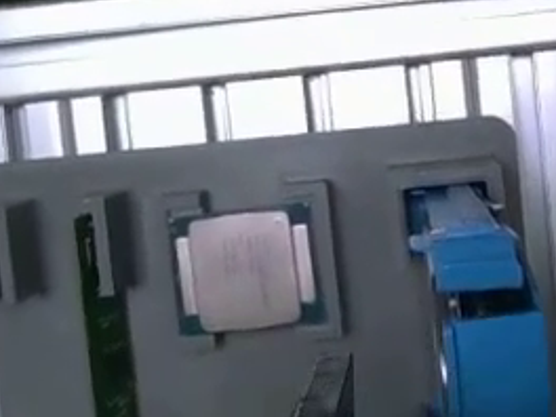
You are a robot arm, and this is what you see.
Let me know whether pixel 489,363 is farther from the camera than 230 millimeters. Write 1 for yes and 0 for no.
0
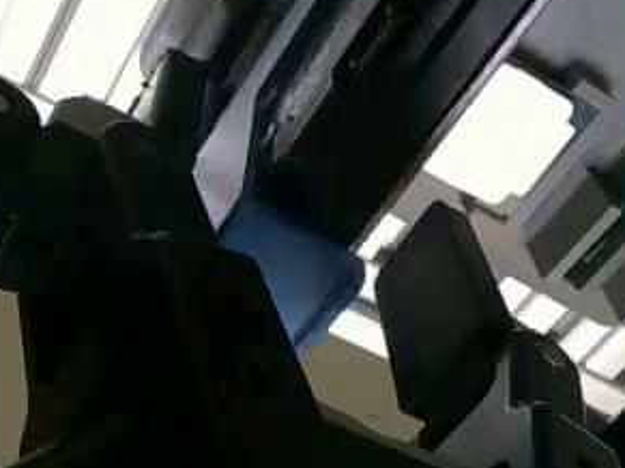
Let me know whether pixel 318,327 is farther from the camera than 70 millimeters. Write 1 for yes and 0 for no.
1
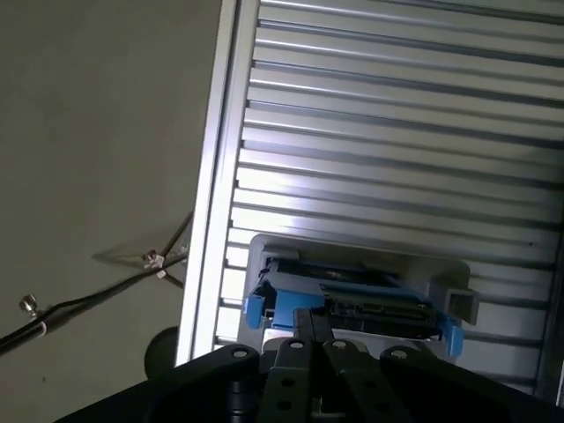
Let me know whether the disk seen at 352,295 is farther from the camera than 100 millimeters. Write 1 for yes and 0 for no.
1
